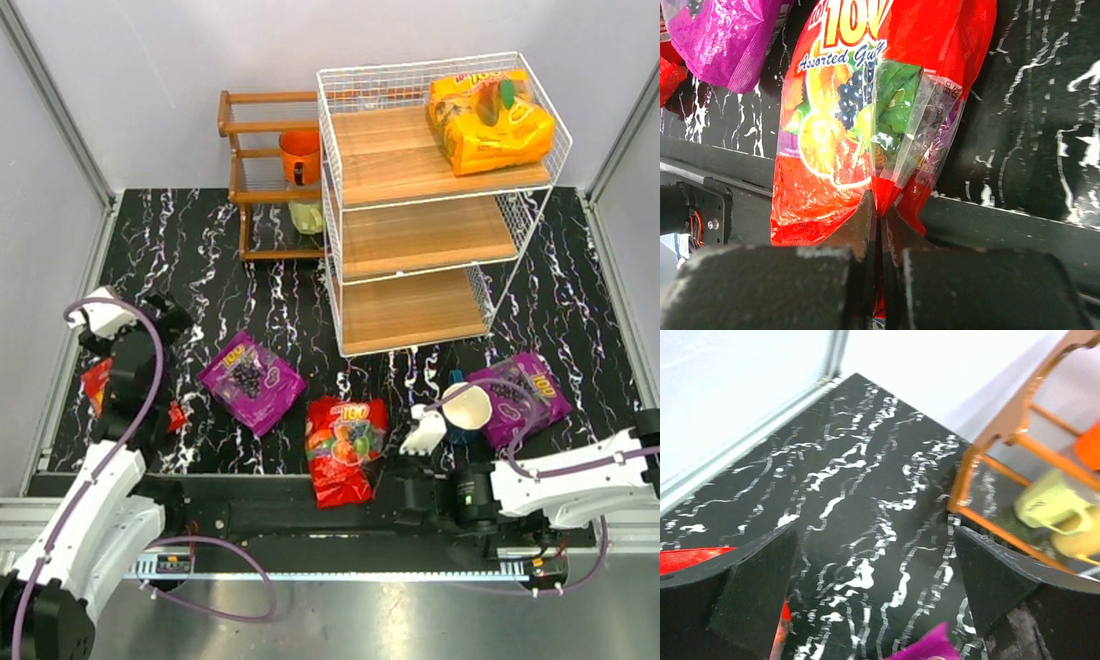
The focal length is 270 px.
The fingertips would come level with the yellow-green mug at pixel <1048, 512> after a forward move of 18.8 cm.
Centering the tool tip on the yellow-green mug at pixel <1048, 512> calls for a sideways translation of 28.1 cm right.
